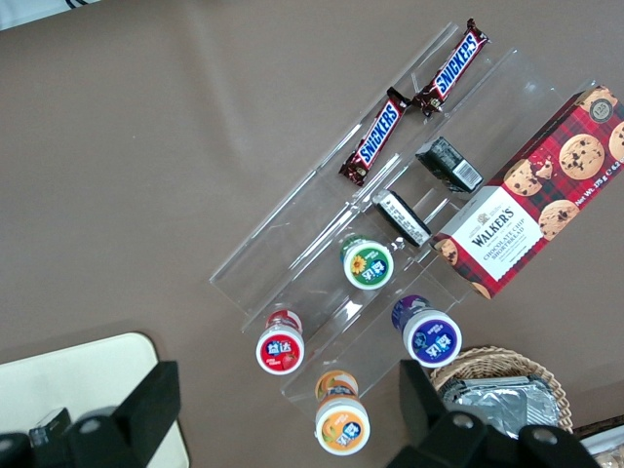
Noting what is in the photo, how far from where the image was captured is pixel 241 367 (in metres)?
0.584

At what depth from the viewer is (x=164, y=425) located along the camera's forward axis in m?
0.126

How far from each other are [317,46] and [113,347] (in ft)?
1.729

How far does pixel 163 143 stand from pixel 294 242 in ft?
0.765

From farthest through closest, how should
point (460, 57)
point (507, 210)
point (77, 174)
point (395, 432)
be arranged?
point (395, 432)
point (77, 174)
point (460, 57)
point (507, 210)

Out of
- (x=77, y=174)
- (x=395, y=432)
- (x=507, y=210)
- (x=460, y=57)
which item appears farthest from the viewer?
(x=395, y=432)

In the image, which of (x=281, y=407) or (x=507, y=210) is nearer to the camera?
(x=507, y=210)

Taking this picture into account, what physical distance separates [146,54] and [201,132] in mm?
125

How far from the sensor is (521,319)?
587 mm

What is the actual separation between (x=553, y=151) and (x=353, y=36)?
1.015 feet

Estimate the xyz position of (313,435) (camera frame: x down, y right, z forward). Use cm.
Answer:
(31.4, -0.7, 59.6)

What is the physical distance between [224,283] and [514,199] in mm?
395

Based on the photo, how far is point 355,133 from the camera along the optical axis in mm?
556

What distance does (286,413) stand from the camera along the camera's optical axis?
595mm

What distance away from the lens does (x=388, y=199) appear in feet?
1.451

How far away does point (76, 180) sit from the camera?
0.550m

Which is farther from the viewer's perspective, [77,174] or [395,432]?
[395,432]

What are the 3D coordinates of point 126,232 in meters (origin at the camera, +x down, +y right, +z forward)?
(0.002, -0.276, 0.559)

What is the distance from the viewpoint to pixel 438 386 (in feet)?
1.934

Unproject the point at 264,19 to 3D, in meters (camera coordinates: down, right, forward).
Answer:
(-0.292, -0.074, 0.538)

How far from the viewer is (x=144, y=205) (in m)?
0.556

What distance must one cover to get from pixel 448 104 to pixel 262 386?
1.619 ft

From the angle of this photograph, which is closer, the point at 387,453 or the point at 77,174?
the point at 77,174
